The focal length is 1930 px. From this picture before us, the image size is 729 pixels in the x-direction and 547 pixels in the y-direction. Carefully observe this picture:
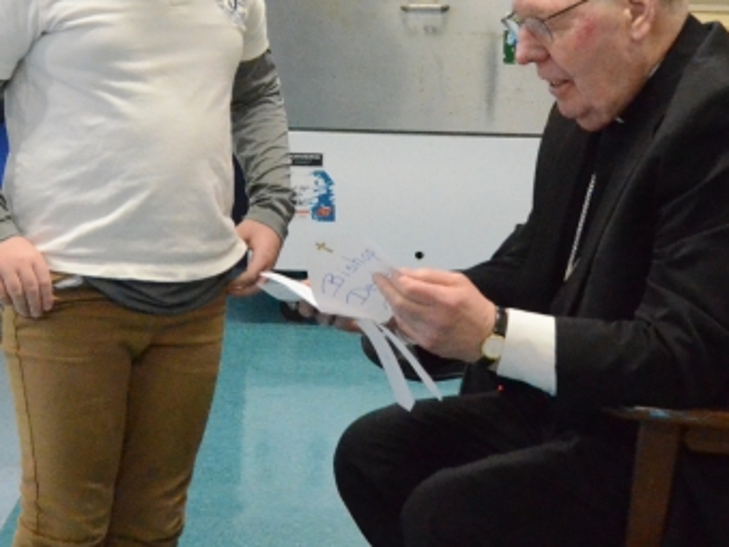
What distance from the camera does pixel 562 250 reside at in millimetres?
2948

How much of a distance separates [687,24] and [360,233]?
102 inches

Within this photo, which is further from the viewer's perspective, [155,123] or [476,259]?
[476,259]

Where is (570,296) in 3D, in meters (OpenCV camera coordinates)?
(0.29, 0.03, 2.74)

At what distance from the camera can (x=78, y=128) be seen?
2.56 meters

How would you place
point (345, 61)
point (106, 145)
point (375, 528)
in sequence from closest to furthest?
point (106, 145)
point (375, 528)
point (345, 61)

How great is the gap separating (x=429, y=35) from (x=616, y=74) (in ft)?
8.29

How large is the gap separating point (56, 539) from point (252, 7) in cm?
79

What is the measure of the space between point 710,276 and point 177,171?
72 cm

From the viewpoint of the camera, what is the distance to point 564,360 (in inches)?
98.7

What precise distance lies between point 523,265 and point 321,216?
2.31m

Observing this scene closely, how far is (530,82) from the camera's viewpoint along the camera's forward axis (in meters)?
5.21

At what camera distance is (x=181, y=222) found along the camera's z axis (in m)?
2.61

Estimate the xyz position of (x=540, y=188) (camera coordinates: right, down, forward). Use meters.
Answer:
(0.28, -0.13, 3.02)

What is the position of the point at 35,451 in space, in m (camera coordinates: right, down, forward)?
(-0.44, 0.24, 2.64)

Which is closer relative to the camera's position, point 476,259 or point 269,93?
point 269,93

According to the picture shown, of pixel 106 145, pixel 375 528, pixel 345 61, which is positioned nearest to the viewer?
pixel 106 145

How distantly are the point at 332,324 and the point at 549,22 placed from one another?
540 millimetres

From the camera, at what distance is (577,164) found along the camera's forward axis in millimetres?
2905

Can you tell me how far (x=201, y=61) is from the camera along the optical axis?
8.63 ft

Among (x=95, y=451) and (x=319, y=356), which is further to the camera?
(x=319, y=356)

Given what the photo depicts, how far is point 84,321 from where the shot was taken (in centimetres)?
259

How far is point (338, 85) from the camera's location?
521 cm
